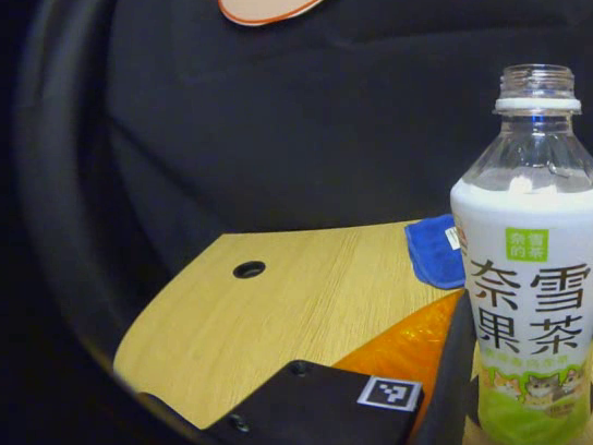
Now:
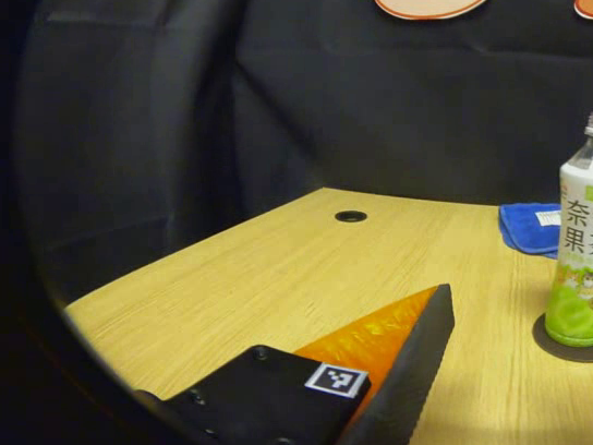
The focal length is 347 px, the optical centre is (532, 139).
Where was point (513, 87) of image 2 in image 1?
[390, 80]
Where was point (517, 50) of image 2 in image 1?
[386, 35]
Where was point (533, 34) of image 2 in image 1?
[402, 12]
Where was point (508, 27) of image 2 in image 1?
[373, 11]
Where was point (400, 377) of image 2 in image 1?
on the gripper
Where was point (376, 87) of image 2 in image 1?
[243, 110]
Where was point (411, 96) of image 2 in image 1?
[280, 112]
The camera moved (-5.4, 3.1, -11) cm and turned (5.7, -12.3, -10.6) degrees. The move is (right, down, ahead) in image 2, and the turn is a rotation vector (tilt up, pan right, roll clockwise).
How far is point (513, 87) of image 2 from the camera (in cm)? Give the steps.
In image 1: (390, 80)
Lens distortion: too large to triangulate
Depth ≈ 65.4 cm
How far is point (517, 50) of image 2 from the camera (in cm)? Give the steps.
In image 1: (386, 35)
Lens distortion: too large to triangulate
Depth ≈ 64.4 cm
